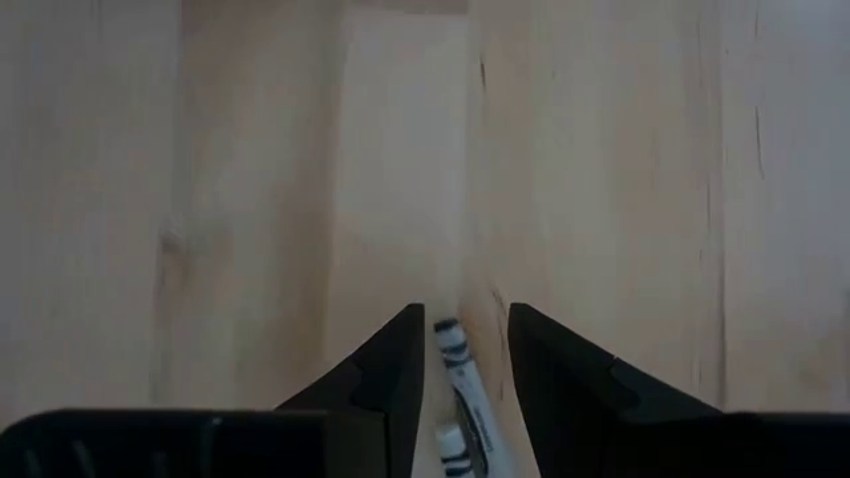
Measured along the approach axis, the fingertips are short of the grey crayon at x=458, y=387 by 1.1 cm.
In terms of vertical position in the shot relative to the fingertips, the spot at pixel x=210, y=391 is further down.
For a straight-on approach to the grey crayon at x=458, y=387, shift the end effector 0.2 cm left and 3.2 cm down.
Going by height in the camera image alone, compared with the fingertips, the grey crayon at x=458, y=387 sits lower.
